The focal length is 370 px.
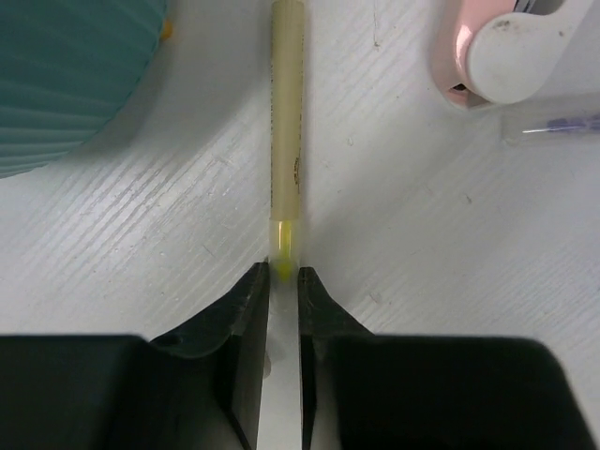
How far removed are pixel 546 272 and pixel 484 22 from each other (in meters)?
0.099

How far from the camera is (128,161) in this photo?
0.142 meters

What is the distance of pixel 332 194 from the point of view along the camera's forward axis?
0.468 ft

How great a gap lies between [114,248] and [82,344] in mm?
129

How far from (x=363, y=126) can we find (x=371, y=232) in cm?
4.1

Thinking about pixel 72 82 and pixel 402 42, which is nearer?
pixel 72 82

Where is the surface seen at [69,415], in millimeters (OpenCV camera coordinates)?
(-19, 15, 30)

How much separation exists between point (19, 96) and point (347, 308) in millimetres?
126

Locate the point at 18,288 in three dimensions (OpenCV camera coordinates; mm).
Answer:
(-120, 25, 156)

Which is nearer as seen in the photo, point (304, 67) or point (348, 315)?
point (348, 315)

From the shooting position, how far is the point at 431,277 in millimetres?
149

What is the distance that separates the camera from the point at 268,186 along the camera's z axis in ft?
0.468

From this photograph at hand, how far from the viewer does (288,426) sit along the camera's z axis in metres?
0.167

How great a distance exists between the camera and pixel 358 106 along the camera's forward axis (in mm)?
135

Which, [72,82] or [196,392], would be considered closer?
[196,392]

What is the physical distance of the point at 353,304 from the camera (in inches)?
6.00

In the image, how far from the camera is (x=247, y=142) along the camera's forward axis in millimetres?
139

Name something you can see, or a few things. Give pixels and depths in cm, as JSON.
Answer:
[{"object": "organizer", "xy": [66, 75], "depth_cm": 8.2}, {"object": "yellow pen", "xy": [287, 121], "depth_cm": 13.2}, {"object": "table", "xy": [422, 234], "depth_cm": 14.5}]
